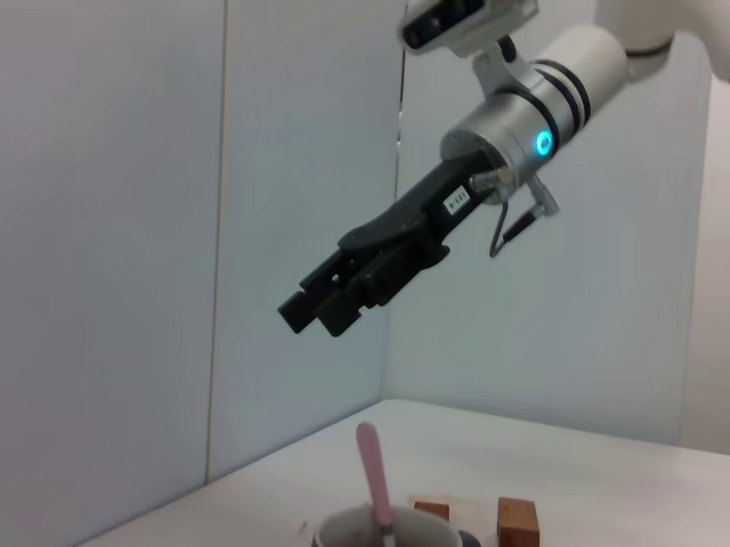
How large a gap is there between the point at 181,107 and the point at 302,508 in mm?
369

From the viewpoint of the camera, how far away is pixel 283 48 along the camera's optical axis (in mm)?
742

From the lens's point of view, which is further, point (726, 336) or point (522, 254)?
point (726, 336)

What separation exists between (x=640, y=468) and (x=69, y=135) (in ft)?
2.156

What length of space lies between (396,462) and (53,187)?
17.69 inches

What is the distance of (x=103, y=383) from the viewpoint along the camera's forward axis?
545mm

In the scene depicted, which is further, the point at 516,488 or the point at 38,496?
the point at 516,488

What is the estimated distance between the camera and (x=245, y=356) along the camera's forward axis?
0.713m

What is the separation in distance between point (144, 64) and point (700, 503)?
643 millimetres

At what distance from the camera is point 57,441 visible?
51.0cm

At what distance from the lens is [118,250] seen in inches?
21.66

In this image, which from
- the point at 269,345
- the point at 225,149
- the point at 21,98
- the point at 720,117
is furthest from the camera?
the point at 720,117

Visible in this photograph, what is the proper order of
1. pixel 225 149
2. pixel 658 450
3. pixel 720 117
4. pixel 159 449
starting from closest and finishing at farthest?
pixel 159 449 → pixel 225 149 → pixel 658 450 → pixel 720 117

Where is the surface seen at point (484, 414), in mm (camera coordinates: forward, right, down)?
(985, 179, 195)

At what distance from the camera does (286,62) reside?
2.455ft

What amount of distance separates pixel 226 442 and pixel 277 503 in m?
0.093

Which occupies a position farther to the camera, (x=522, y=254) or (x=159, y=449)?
(x=522, y=254)

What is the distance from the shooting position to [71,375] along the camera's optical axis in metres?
0.518

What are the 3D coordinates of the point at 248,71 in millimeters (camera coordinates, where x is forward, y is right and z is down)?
(689, -108, -203)

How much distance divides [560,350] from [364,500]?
1.370 feet

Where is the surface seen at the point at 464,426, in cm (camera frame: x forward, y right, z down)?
(89.8, 13.8, 19.5)

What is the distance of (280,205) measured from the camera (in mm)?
754

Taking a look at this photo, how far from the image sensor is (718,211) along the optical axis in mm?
1761
